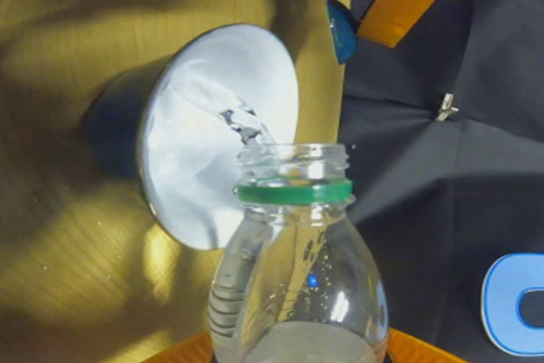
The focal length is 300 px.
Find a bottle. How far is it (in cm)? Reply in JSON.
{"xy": [296, 299], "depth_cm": 8.5}
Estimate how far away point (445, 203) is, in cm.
47.1
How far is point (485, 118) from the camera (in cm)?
47.0
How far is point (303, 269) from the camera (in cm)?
8.6
